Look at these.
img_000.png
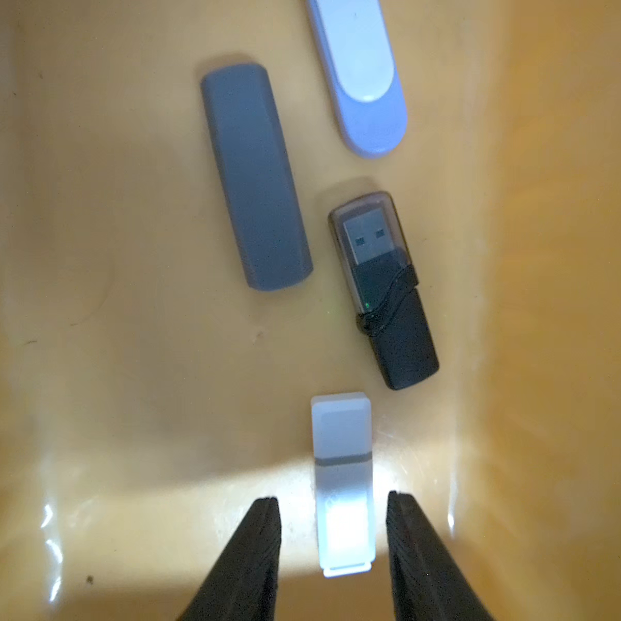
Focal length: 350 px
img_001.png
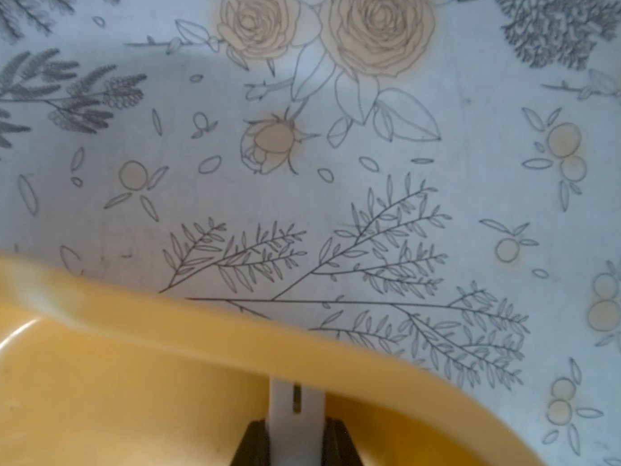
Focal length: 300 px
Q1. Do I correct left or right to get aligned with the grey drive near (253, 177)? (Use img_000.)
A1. left

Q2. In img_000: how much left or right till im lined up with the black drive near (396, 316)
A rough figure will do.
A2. 0.02 meters to the right

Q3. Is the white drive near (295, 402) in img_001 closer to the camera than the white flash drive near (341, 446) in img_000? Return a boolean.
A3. true

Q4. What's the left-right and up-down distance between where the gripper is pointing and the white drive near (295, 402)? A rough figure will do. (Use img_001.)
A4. 0.00 meters to the left and 0.02 meters up

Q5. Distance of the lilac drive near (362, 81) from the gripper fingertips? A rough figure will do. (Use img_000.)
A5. 0.11 meters

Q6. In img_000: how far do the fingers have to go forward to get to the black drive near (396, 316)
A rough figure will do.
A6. 0.03 meters

